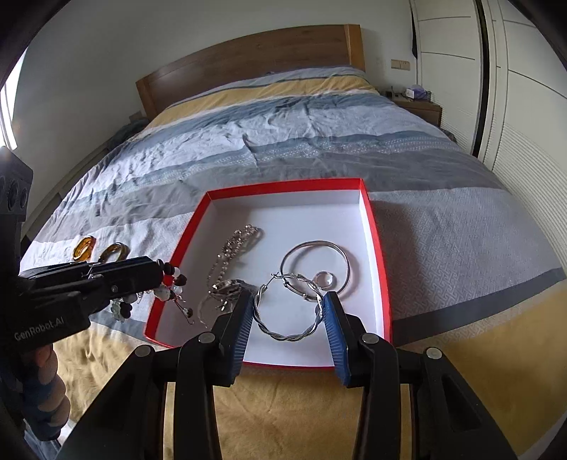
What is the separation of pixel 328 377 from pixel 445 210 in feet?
0.819

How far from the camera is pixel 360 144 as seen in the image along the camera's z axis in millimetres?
417

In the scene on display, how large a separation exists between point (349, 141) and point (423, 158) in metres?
0.167

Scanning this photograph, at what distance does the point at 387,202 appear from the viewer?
263 mm

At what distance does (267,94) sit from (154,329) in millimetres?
1244

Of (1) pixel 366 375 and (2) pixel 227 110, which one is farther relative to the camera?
(2) pixel 227 110

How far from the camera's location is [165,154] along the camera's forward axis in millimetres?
633

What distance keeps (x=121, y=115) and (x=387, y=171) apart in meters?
2.346

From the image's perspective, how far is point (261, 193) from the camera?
273 mm

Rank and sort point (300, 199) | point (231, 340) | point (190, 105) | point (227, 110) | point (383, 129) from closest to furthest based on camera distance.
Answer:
point (231, 340), point (300, 199), point (383, 129), point (227, 110), point (190, 105)

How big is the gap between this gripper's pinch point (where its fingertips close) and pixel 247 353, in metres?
0.083

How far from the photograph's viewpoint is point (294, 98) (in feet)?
2.962

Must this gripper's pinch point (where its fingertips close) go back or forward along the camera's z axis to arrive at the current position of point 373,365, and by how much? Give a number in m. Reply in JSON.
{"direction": "back", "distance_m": 0.068}

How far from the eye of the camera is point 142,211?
36.7cm

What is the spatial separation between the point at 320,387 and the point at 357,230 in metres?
0.167

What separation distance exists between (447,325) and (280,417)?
159mm

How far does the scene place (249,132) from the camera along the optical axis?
0.582 meters

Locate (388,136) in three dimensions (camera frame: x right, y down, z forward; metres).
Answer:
(0.237, -0.247, 0.435)

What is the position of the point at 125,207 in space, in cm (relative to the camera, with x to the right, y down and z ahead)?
(-37.5, -7.7, 39.8)

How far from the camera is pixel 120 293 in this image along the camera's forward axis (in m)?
0.102

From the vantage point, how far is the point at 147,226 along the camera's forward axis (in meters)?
0.324

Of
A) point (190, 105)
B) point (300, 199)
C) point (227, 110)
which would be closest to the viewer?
point (300, 199)

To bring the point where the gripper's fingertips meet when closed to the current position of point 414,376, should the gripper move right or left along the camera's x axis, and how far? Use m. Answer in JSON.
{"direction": "right", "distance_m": 0.044}

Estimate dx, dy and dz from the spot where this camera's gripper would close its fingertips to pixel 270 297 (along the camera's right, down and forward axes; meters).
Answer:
(-0.018, 0.018, 0.075)

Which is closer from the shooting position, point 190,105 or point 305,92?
point 305,92

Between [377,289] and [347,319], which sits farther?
[377,289]

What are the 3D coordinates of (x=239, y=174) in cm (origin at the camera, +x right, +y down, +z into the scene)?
(-9.0, -12.2, 38.2)
